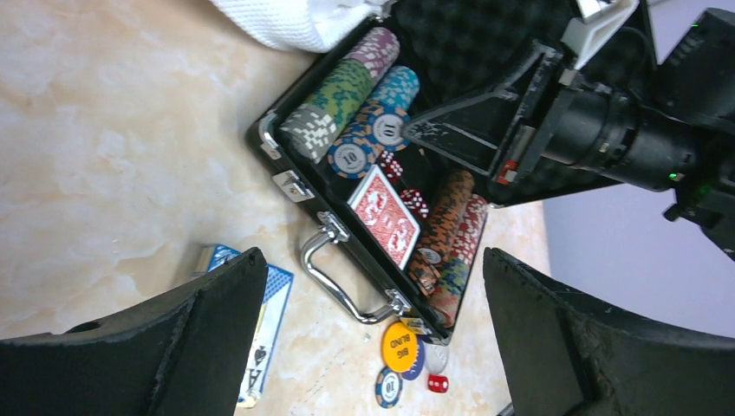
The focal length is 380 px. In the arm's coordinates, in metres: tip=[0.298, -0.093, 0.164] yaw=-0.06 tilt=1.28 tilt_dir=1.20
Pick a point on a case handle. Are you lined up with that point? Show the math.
Case handle: pixel (333, 234)
Spot straight below the gripper: (209, 278)
Error right in the picture ~ 0.083 m
Error up in the picture ~ 0.039 m
Picture right, in the arm's axes = (cos(yaw), sin(yaw)) = (cos(-0.06), sin(-0.06)) = (0.998, -0.060)
Picture up, in the arm's axes = (-sin(yaw), cos(yaw)) = (0.060, 0.998)
Move = error right * picture right + error up * picture up = 0.083 * (0.998, -0.060) + 0.039 * (0.060, 0.998) = (0.085, 0.034) m
New position = tip + move = (0.298, -0.093) + (0.085, 0.034) = (0.383, -0.059) m
Distance to move = sqrt(0.085**2 + 0.034**2) = 0.092 m
Lined up (within 0.02 m)? 0.092 >= 0.02, so no
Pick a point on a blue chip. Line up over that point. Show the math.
Blue chip: pixel (412, 374)
Spot straight below the gripper: (209, 278)
Error right in the picture ~ 0.231 m
Error up in the picture ~ -0.084 m
Picture right, in the arm's axes = (cos(yaw), sin(yaw)) = (cos(-0.06), sin(-0.06)) = (0.998, -0.060)
Picture up, in the arm's axes = (-sin(yaw), cos(yaw)) = (0.060, 0.998)
Move = error right * picture right + error up * picture up = 0.231 * (0.998, -0.060) + (-0.084) * (0.060, 0.998) = (0.225, -0.098) m
New position = tip + move = (0.298, -0.093) + (0.225, -0.098) = (0.523, -0.191) m
Distance to move = sqrt(0.225**2 + (-0.098)**2) = 0.245 m
Lined up to begin with (within 0.02 m)? 0.245 >= 0.02, so no
